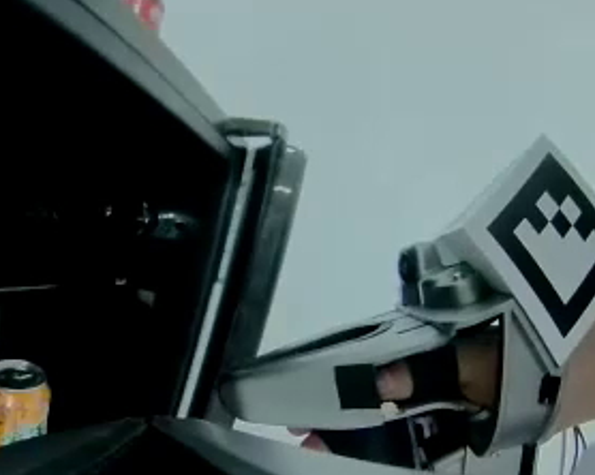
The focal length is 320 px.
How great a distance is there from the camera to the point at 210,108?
0.242 m

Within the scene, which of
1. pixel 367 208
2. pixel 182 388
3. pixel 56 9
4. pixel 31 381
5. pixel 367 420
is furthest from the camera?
pixel 367 208

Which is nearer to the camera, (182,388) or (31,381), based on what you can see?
(31,381)

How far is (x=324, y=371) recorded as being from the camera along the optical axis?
0.134 metres

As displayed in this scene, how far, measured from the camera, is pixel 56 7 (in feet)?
0.276

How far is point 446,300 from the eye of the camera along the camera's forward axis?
0.162 m

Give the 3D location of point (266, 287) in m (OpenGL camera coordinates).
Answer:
(-0.031, -0.053, -0.345)

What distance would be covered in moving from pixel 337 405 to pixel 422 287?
0.079m

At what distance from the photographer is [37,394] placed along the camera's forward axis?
19.0cm

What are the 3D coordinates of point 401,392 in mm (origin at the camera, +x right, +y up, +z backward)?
(44, -60, -130)

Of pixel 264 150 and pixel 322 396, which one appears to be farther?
pixel 264 150

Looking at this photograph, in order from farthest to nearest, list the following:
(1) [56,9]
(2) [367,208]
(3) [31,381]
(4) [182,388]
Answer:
1. (2) [367,208]
2. (4) [182,388]
3. (3) [31,381]
4. (1) [56,9]

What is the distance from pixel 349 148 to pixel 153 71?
505mm

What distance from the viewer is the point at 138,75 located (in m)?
0.144

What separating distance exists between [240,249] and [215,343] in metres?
0.103

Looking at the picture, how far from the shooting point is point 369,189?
0.631m

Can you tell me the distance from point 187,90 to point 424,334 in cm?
19.2

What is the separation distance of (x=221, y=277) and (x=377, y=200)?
393mm

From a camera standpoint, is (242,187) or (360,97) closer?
(242,187)

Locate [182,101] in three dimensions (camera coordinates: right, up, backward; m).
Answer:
(-0.069, 0.091, -0.196)

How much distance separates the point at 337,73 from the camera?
62.6 cm

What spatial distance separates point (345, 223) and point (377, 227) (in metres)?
0.059

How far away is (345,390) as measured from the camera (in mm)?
131
